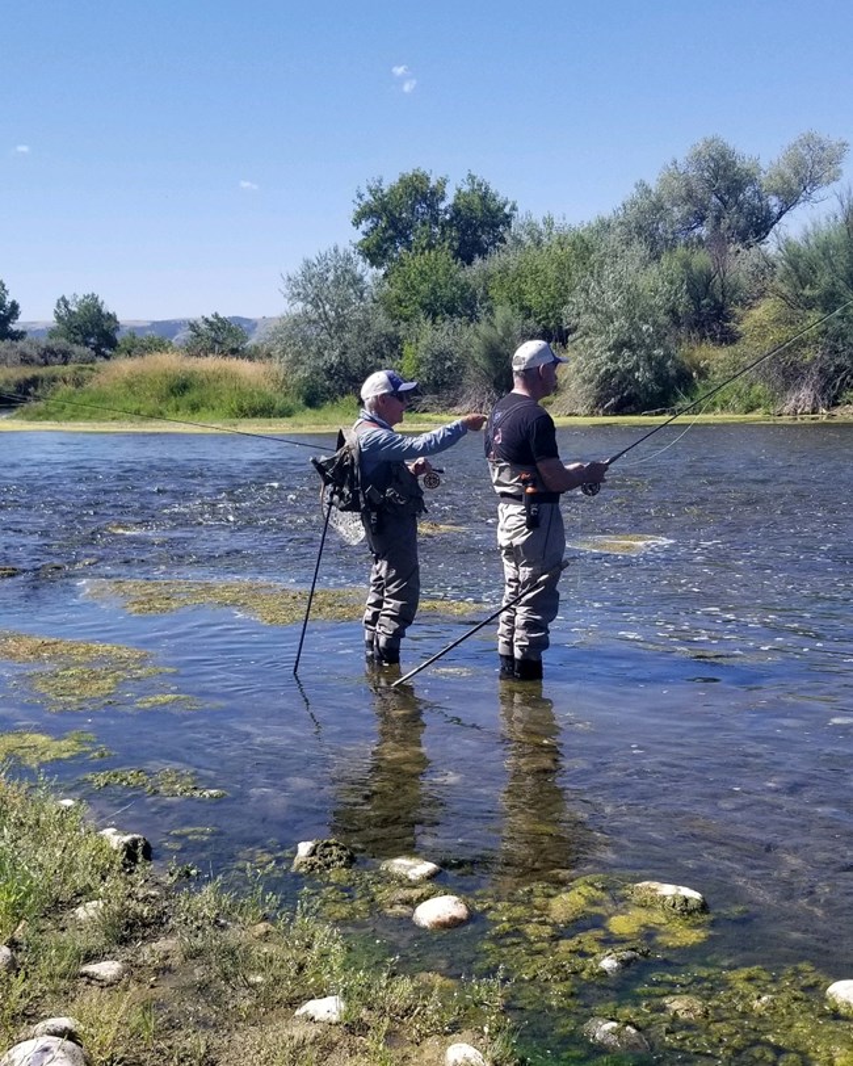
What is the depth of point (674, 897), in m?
4.418
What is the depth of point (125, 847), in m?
4.795
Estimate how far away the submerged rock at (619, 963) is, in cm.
395.9
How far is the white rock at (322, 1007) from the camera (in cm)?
352.3
